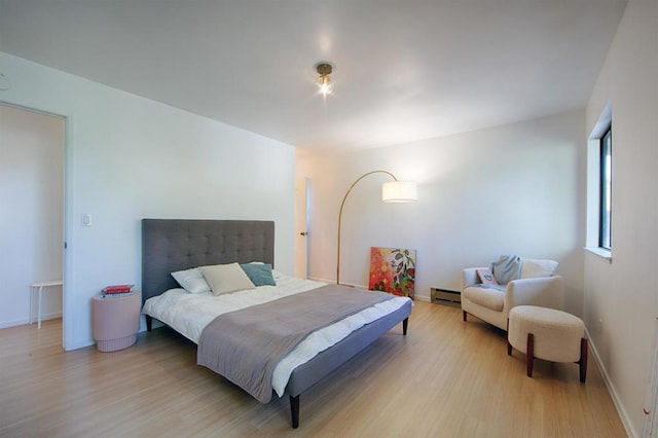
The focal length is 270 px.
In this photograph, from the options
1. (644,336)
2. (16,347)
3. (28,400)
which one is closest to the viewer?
(644,336)

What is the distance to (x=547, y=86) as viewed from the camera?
2.71 metres

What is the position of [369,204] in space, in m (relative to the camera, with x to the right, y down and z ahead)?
(0.76, -0.28, 5.12)

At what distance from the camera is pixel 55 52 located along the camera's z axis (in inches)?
87.9

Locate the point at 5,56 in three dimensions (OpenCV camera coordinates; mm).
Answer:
(-2642, -1332, 2238)

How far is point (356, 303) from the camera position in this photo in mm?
2637

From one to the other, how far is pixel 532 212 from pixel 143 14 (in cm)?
445

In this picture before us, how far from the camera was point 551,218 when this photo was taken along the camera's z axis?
136 inches

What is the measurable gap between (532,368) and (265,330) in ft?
7.17

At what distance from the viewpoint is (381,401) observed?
6.30 ft

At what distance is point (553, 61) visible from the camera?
7.48 feet

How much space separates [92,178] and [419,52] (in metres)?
3.21

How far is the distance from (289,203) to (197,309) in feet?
8.71

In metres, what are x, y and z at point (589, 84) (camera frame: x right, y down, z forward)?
(2.54, -1.31, 2.67)

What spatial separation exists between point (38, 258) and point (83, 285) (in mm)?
1384

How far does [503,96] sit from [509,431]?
297 cm

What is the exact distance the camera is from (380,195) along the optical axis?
4.98m

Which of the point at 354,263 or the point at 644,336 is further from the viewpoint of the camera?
the point at 354,263

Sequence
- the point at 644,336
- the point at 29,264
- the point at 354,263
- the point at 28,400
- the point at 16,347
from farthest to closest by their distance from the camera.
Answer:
the point at 354,263 → the point at 29,264 → the point at 16,347 → the point at 28,400 → the point at 644,336

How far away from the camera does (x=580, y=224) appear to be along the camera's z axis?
3275 millimetres

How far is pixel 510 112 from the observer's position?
11.0 feet

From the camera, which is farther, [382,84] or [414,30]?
[382,84]

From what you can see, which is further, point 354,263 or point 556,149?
point 354,263
